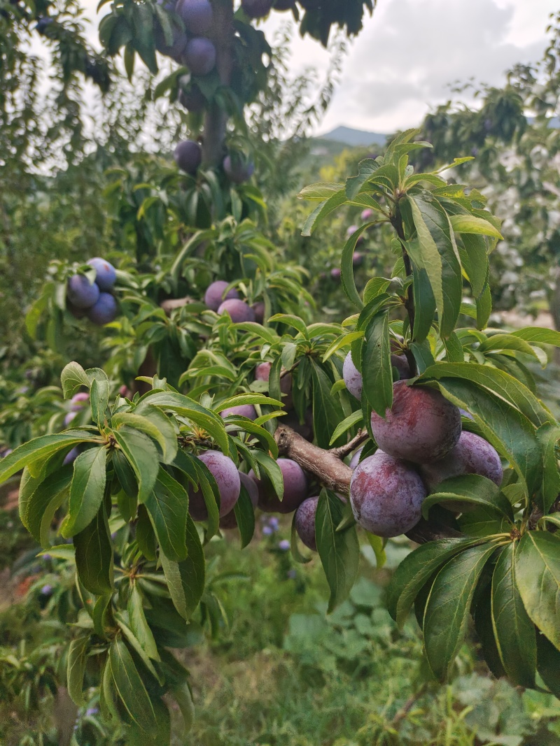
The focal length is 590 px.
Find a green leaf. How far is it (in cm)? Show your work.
Location: (513, 622)
Edges: (502, 549), (522, 685)
Span in the image = √((522 − 502)² + (685 − 549)²) = 137 px
Actual span ≈ 7.0 cm
Depth = focal length × actual span ÷ span in the image = 590 × 7.0 ÷ 137 = 30.1 cm
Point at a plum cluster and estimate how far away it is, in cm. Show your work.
Location: (93, 293)
Edges: (89, 320), (99, 256)
Span in the image = √((99 − 89)² + (320 − 256)²) = 65 px
Actual span ≈ 8.8 cm
Depth = focal length × actual span ÷ span in the image = 590 × 8.8 ÷ 65 = 79.9 cm
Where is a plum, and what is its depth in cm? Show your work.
Location: (386, 496)
Edges: (374, 454), (398, 535)
Span in the image = √((398 − 374)² + (535 − 454)²) = 84 px
Actual span ≈ 5.2 cm
Depth = focal length × actual span ÷ span in the image = 590 × 5.2 ÷ 84 = 36.5 cm
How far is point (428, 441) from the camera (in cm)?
33.8
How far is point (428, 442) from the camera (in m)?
0.338
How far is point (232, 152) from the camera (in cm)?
93.2
